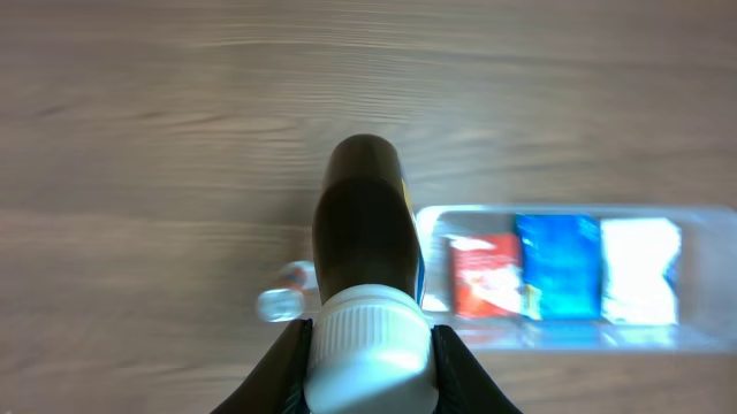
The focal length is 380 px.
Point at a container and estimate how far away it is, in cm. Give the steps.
Position in the image: (703, 332)
Edge pixels: (576, 350), (577, 205)
Apparent span = √((577 − 576)² + (350 − 205)²) = 145 px
Real span ≈ 17.5 cm
Depth = focal length × real span ÷ apparent span = 380 × 17.5 ÷ 145 = 45.9 cm
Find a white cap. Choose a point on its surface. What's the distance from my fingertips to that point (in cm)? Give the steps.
Where the fingertips would meet: pixel (366, 340), depth ≈ 9.5 cm
White cap: pixel (372, 360), depth ≈ 7.4 cm
Ahead = object depth − fingertip depth = 7.4 − 9.5 = -2.1 cm
Right of the fingertips ≈ 0.1 cm
Down from the fingertips ≈ -0.4 cm
Distance = √(ahead² + right² + down²) = √((-2.1)² + 0.1² + (-0.4)²) = 2.1 cm
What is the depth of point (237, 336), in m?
0.422
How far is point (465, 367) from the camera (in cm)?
7.0
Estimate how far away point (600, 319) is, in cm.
41.1
